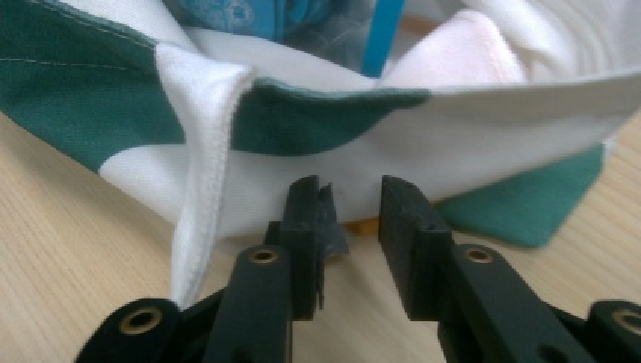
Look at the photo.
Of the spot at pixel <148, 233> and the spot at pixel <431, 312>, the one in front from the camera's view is the spot at pixel <431, 312>.
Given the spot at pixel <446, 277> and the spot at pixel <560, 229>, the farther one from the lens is the spot at pixel <560, 229>.
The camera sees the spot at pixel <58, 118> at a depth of 0.113 metres.
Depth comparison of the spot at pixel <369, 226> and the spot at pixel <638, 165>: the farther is the spot at pixel <638, 165>.
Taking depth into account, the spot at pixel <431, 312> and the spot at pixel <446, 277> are 0.012 metres apart.
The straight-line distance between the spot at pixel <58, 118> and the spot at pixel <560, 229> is 0.207 metres.
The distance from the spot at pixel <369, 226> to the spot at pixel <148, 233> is 0.090 metres.
